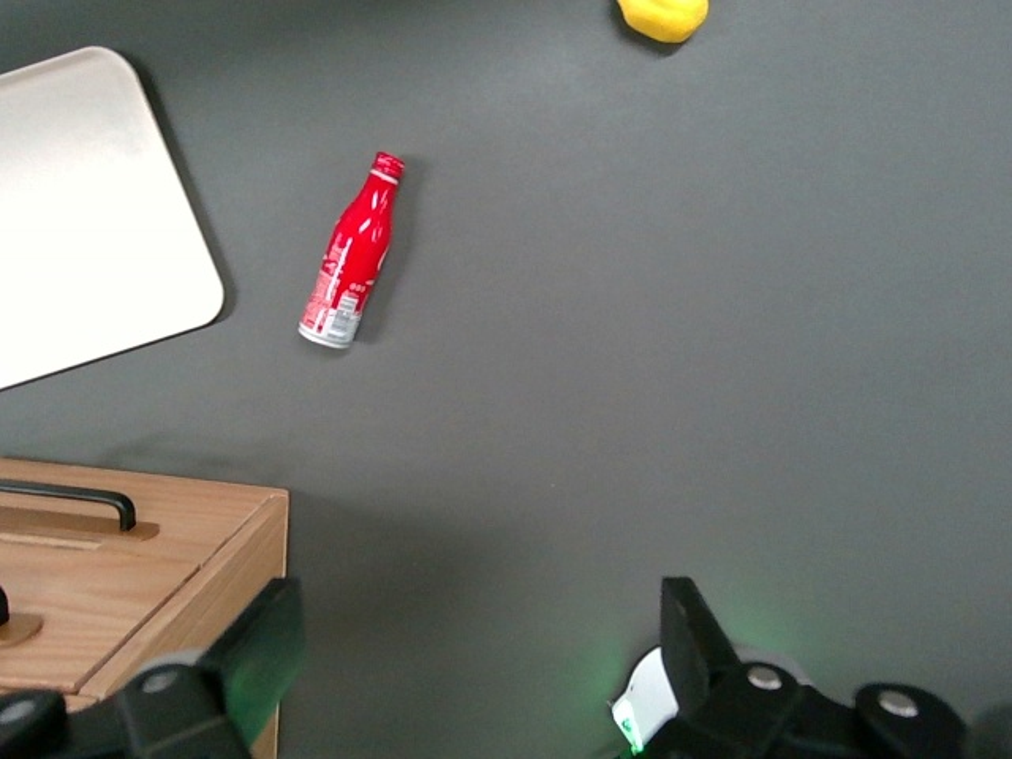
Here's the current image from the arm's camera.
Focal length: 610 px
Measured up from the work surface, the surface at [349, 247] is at four centimetres.
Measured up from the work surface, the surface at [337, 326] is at four centimetres.
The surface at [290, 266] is zero centimetres above the work surface.
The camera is sixty-two centimetres above the work surface.
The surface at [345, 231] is four centimetres above the work surface.
